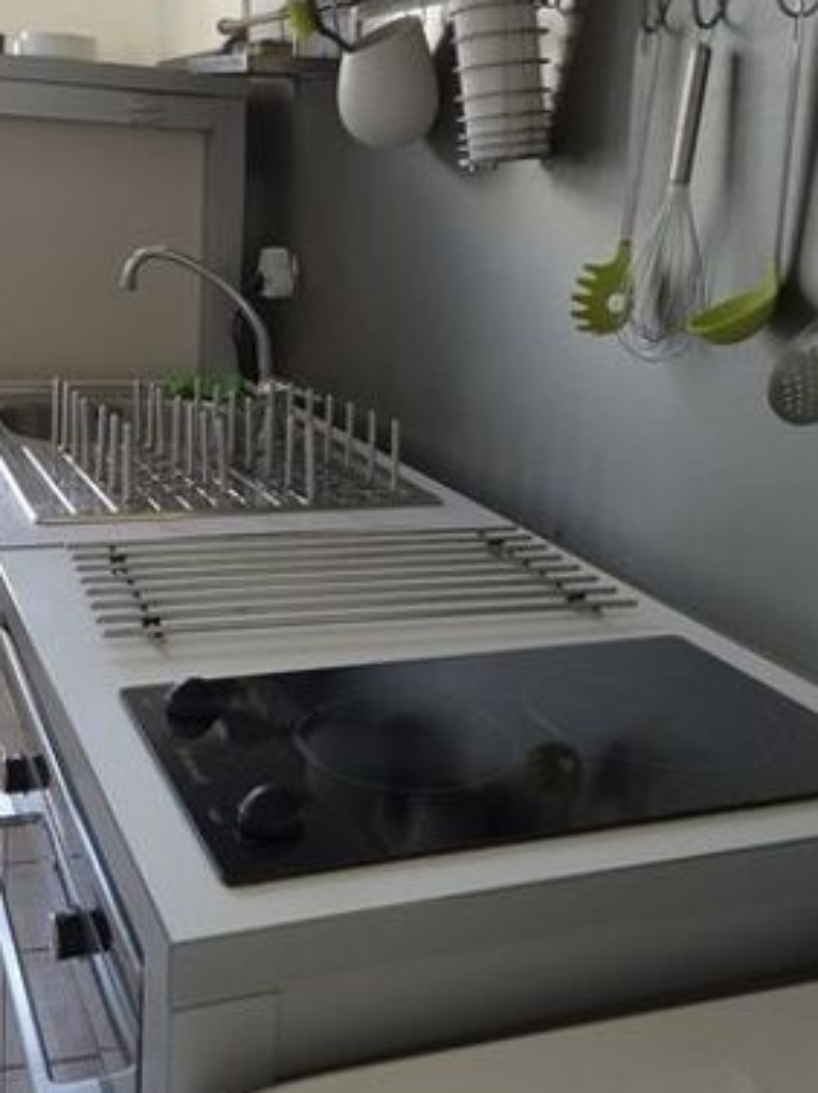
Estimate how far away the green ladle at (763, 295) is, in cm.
103.8
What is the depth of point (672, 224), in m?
1.08
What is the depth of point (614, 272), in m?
1.14
